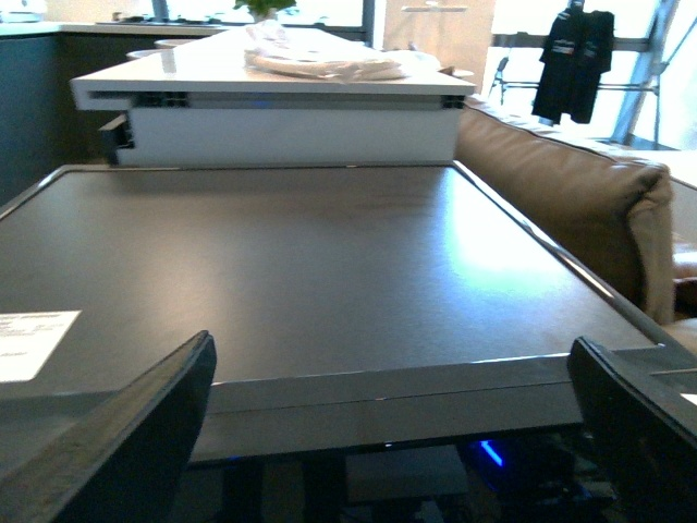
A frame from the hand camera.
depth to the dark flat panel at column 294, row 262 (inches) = 16.5
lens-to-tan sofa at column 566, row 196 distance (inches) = 27.5
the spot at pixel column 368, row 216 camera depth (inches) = 20.9
